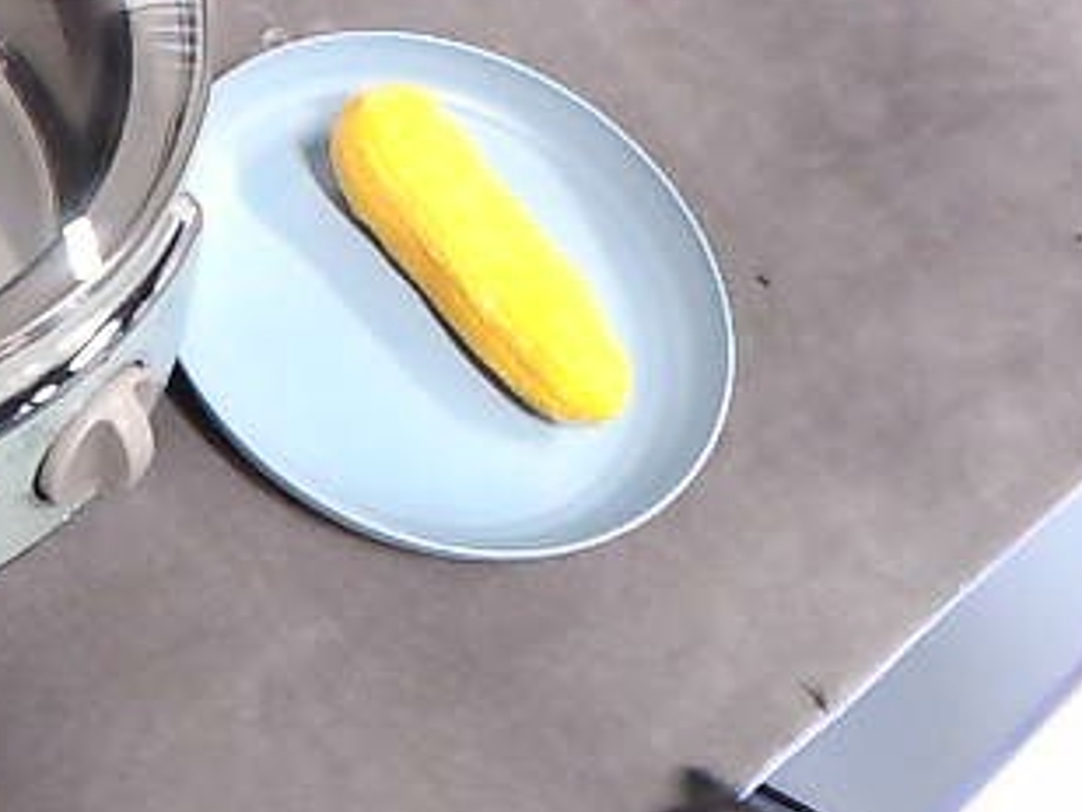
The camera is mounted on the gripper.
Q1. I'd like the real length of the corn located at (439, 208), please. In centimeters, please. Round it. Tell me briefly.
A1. Looks like 13 centimetres.

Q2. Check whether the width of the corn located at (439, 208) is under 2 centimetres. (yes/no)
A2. no

